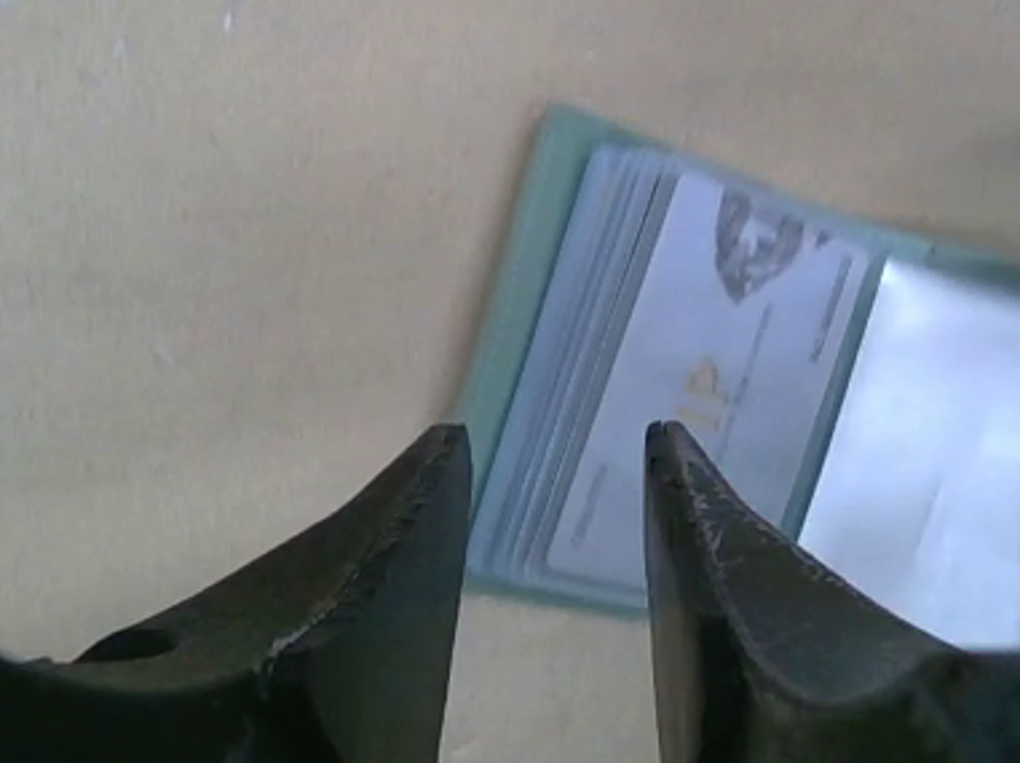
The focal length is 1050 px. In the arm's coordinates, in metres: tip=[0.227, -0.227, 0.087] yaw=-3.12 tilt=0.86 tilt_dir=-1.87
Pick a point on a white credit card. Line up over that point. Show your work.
White credit card: at (745, 306)
Spot straight below the gripper: (444, 383)
Offset right in the image: about 0.061 m
Offset up in the image: about 0.017 m
Image right, in the arm's axes = (cos(yaw), sin(yaw)) = (cos(-3.12), sin(-3.12)) = (-1.000, -0.022)
Image up, in the arm's axes = (-sin(yaw), cos(yaw)) = (0.022, -1.000)
Move = offset right * image right + offset up * image up = 0.061 * (-1.000, -0.022) + 0.017 * (0.022, -1.000) = (-0.061, -0.018) m
Goal = tip + move = (0.227, -0.227) + (-0.061, -0.018) = (0.166, -0.245) m
Distance to move = sqrt((-0.061)^2 + (-0.018)^2) = 0.064 m
Already lined up (within 0.02 m)? 0.064 >= 0.02, so no
